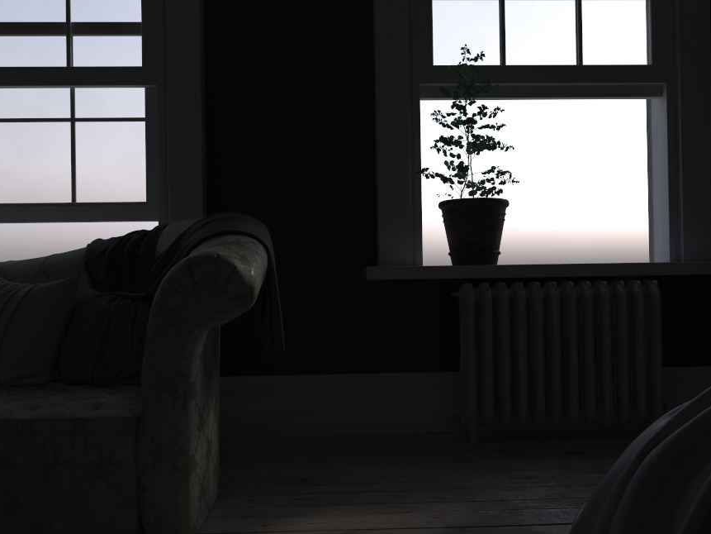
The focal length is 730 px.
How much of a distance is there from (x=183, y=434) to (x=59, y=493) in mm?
429

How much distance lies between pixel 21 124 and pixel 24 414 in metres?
2.14

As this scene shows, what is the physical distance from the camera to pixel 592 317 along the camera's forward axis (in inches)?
146

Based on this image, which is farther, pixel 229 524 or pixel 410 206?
pixel 410 206

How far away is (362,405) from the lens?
4.02 m

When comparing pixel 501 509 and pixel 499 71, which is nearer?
pixel 501 509

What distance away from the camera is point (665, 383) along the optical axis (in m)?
4.10

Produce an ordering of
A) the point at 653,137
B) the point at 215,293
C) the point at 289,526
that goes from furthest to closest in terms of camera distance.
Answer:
the point at 653,137, the point at 289,526, the point at 215,293

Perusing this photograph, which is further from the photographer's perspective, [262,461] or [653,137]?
[653,137]

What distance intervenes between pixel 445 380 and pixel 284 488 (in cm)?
135

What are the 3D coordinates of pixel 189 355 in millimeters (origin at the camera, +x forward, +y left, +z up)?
(2350, 534, -283)

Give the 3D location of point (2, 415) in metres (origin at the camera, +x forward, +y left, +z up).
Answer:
(2.36, 1.14, -0.48)

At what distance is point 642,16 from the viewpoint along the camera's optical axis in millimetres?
4064

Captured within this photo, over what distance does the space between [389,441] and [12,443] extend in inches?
78.6

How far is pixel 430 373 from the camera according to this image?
4.05m

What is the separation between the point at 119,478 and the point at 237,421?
164 centimetres

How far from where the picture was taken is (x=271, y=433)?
397 cm

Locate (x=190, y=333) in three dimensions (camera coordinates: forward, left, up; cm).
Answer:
(234, 53, -21)

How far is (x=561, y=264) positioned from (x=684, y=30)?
1488 millimetres

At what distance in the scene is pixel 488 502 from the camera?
2.76 metres

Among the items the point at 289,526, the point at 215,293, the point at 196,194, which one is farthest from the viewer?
the point at 196,194

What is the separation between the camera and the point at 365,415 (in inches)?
157

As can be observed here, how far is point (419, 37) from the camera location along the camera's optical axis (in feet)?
13.1
